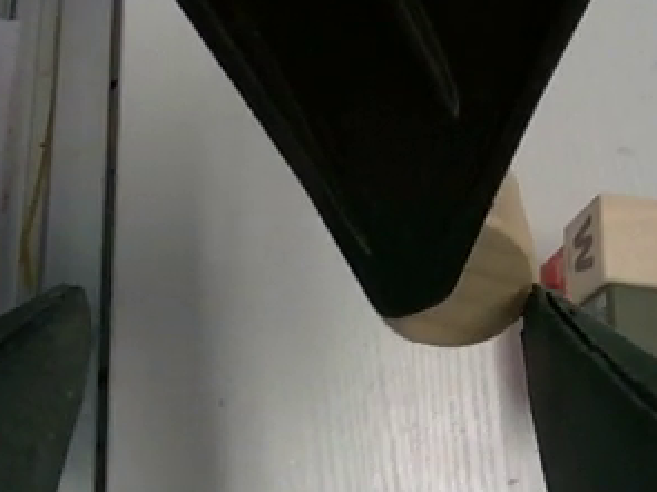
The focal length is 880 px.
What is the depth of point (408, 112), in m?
0.123
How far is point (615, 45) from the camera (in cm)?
38.2
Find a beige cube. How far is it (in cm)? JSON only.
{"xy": [624, 239], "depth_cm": 27.3}
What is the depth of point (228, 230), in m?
0.320
